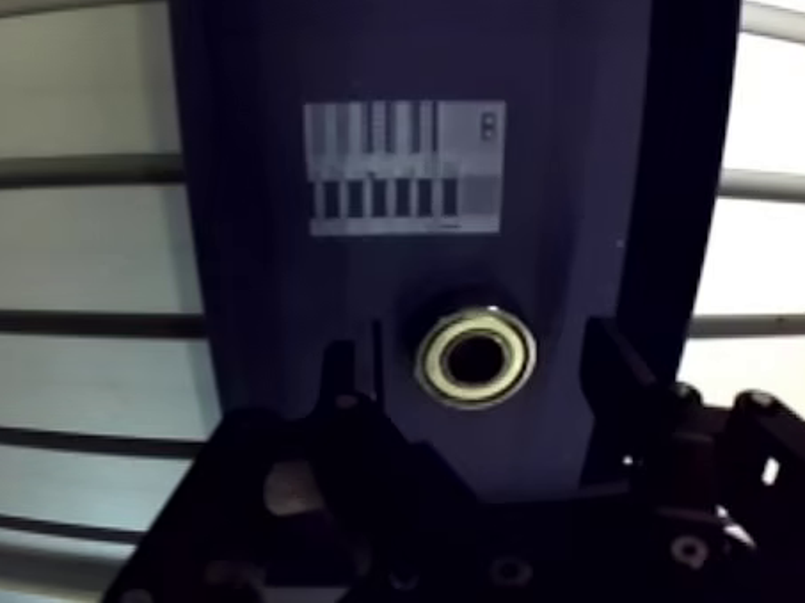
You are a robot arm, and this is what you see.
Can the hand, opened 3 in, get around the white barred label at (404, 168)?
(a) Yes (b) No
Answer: a
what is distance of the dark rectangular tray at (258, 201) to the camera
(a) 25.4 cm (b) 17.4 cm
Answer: b
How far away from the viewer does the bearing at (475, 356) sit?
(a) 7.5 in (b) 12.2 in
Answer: a
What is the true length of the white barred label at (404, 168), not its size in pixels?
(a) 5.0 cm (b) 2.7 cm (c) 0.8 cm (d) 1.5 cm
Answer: a
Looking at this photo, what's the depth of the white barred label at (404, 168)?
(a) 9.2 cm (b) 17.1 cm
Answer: b
